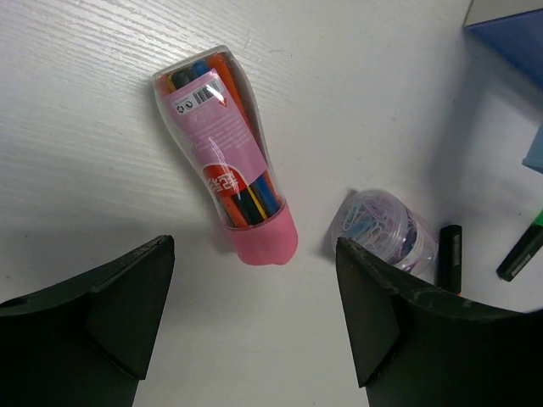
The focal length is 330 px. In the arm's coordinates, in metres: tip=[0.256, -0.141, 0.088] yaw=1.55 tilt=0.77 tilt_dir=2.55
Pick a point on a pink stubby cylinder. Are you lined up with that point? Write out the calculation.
Pink stubby cylinder: at (225, 178)
Going straight down, the gripper lands at: (213, 214)
Offset right in the picture ≈ 0.002 m
Offset up in the picture ≈ 0.024 m
Picture right, in the arm's axes = (cos(yaw), sin(yaw)) = (cos(1.55), sin(1.55)) = (0.021, 1.000)
Picture up, in the arm's axes = (-sin(yaw), cos(yaw)) = (-1.000, 0.021)
Move = offset right * picture right + offset up * picture up = 0.002 * (0.021, 1.000) + 0.024 * (-1.000, 0.021) = (-0.024, 0.003) m
New position = tip + move = (0.256, -0.141) + (-0.024, 0.003) = (0.232, -0.138) m
Distance to move = sqrt((-0.024)^2 + 0.003^2) = 0.024 m
Lined up (within 0.02 m)? 0.024 >= 0.02, so no
